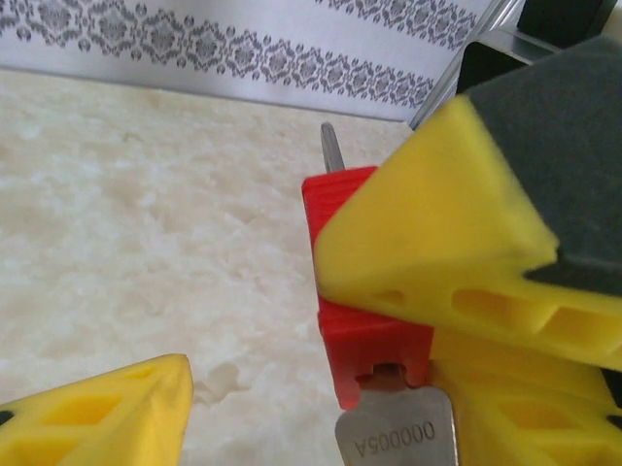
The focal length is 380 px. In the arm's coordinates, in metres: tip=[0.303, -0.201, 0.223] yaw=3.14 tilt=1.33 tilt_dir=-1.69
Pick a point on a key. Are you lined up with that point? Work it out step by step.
Key: pixel (400, 426)
Where the gripper would land if lowered vertically: (307, 375)
Gap right in the picture ≈ 0.010 m
Gap up in the picture ≈ -0.018 m
Picture right, in the arm's axes = (cos(yaw), sin(yaw)) = (cos(3.14), sin(3.14)) = (-1.000, 0.002)
Picture up, in the arm's axes = (-sin(yaw), cos(yaw)) = (-0.002, -1.000)
Move = gap right × picture right + gap up × picture up = 0.010 × (-1.000, 0.002) + (-0.018) × (-0.002, -1.000) = (-0.010, 0.018) m
Goal = tip + move = (0.303, -0.201) + (-0.010, 0.018) = (0.293, -0.183) m
Distance to move = √((-0.010)² + 0.018²) = 0.021 m
Lined up (within 0.02 m)? 0.021 ≥ 0.02, so no
